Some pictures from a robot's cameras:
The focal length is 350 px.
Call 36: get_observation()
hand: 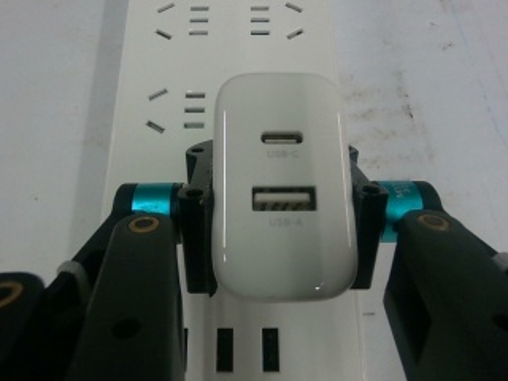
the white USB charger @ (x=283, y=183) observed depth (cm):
8.7
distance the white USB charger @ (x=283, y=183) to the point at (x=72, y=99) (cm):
12.8
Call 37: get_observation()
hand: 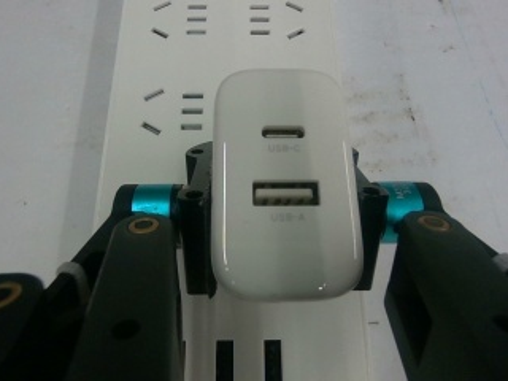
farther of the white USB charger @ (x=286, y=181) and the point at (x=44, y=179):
point at (x=44, y=179)
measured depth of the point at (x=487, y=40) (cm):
17.8
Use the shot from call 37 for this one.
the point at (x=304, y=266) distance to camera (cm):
7.2
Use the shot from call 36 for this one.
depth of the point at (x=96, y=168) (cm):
15.2
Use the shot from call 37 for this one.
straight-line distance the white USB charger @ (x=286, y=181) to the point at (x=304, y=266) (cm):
1.9
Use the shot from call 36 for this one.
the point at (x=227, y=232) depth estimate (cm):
8.4
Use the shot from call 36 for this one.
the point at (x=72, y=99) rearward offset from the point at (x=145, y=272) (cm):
10.0
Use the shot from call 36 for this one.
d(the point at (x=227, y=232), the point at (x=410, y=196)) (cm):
4.8
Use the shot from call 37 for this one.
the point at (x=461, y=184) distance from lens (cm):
15.2
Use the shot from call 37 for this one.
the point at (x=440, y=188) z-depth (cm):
15.1
